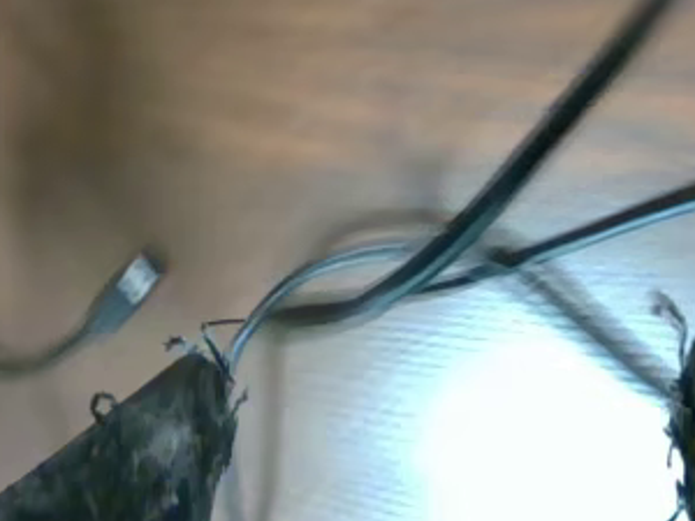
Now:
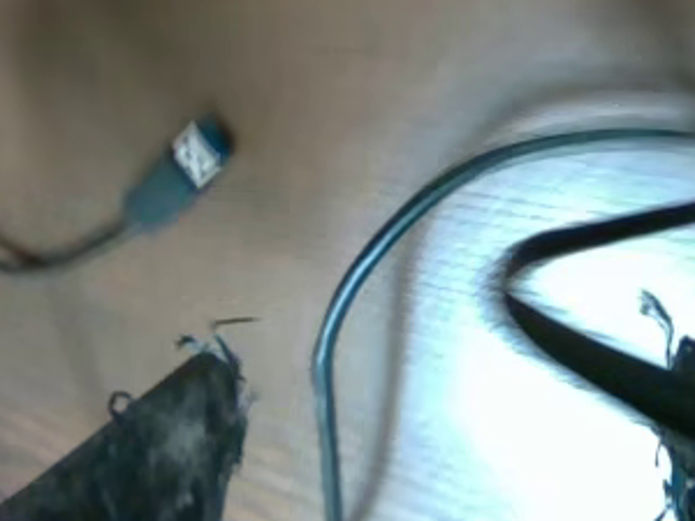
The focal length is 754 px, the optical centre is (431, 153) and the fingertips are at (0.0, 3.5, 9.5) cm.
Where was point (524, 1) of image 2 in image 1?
[337, 173]
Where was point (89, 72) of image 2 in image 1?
[66, 224]
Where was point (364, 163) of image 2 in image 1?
[248, 275]
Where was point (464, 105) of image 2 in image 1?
[304, 235]
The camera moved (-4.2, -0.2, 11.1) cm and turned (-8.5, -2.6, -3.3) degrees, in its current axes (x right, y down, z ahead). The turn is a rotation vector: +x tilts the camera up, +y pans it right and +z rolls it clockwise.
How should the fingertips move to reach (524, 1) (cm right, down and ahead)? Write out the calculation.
In image 1: (337, 173)
Lens distortion: small
Corrected for the turn = (337, 173) rotated by (8.5, 2.6, 3.3) degrees = (373, 56)
Disparity in x = 373 - 524 = -151 px
Pixels from centre = 373 - 431 = -58 px
Depth = (focal length · move right - pixels from centre · move ahead) / disparity = (754 · (-4.2) - (-58) · 11.1) / (-151) = (-3166.8 - (-643.8)) / (-151) = -2523 / (-151) = 16.7 cm
Right of the camera = (x - centre x) · depth / focal length = (524 - 431) · 16.7 / 754 = 2.1 cm
Down from the camera = (y - centre y) · depth / focal length = (1 - 153) · 16.7 / 754 = -3.4 cm
Offset = (right, down, depth) - fingertips = (2.1, -3.4, 16.7) - (0.0, 3.5, 9.5) = (2.1, -6.9, 7.2) cm
Between the fingers? no
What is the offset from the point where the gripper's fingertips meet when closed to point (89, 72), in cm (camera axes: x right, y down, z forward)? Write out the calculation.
In image 1: (66, 224)
Lens distortion: small, but the parallax is too slight for a reliable depth
Depth by eye ≈ 22.5 cm
Right of the camera = (x - centre x) · depth / focal length = (89 - 431) · 22.5 / 754 = -10.2 cm
Down from the camera = (y - centre y) · depth / focal length = (72 - 153) · 22.5 / 754 = -2.4 cm
Offset = (right, down, depth) - fingertips = (-10.2, -2.4, 22.5) - (0.0, 3.5, 9.5) = (-10.2, -5.9, 13.0) cm
Between the fingers? no
